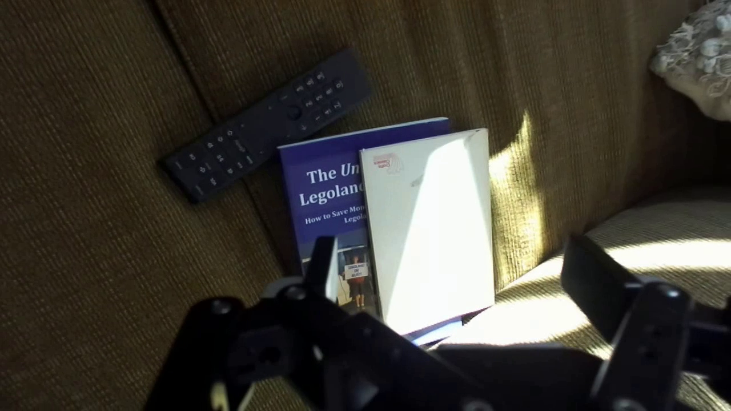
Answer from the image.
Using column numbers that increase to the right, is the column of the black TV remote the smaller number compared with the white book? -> Yes
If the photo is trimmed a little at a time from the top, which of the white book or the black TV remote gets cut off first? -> The black TV remote
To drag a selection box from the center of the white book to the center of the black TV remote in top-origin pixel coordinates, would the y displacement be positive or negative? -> Negative
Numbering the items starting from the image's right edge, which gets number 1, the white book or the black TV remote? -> The white book
